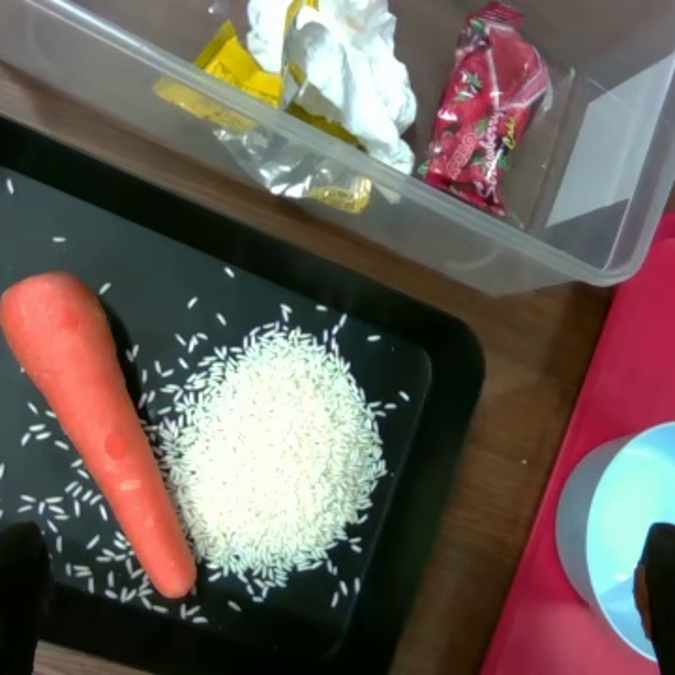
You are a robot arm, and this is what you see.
If a finger tracing straight across the picture must touch the red wrapper before the white tissue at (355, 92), does it start from the right or left?
Right.
Working leftmost-first in the camera view, which should be grasped before the other, the white tissue or the red wrapper?
The white tissue.
If the camera rolled a full turn around its lens axis, which side of the image would the carrot be on, right or left?
Left.
To get the carrot out of the picture by the shortest sideways route, do I slide it left or right?
Left.
Suppose the picture is drawn on a screen starting at its bottom row. Which shows up first, the white tissue or the carrot?
The carrot.
